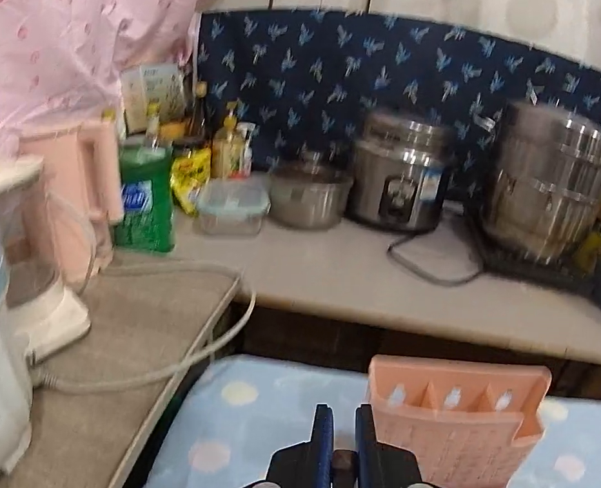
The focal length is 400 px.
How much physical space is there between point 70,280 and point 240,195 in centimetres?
40.3

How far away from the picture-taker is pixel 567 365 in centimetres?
70.2

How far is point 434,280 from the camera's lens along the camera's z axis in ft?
2.358

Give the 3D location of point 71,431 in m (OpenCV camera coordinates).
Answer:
(-0.243, 0.178, 0.325)

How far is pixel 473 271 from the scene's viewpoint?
0.767 meters

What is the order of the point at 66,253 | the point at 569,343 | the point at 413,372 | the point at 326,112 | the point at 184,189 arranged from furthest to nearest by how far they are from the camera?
the point at 326,112 → the point at 184,189 → the point at 569,343 → the point at 66,253 → the point at 413,372

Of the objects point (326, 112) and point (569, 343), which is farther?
point (326, 112)

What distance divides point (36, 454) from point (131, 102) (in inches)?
33.40

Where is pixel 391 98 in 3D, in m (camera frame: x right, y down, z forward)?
(0.236, -0.408, 1.022)

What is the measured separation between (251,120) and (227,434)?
0.960 metres

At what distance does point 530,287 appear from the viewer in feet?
2.420

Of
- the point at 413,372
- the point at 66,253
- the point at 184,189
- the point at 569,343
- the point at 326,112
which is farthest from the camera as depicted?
the point at 326,112

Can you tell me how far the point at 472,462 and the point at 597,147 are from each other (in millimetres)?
653

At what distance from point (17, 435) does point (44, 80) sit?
58.1 cm

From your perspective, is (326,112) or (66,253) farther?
(326,112)

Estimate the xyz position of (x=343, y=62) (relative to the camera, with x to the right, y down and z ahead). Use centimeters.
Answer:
(10.4, -50.5, 100.8)

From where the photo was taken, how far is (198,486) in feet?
1.144

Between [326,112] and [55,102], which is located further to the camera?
[326,112]

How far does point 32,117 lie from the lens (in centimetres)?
56.2

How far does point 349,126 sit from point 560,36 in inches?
29.03

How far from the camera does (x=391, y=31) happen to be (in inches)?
36.97

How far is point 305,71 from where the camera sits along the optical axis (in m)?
1.047

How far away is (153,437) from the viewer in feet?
1.386
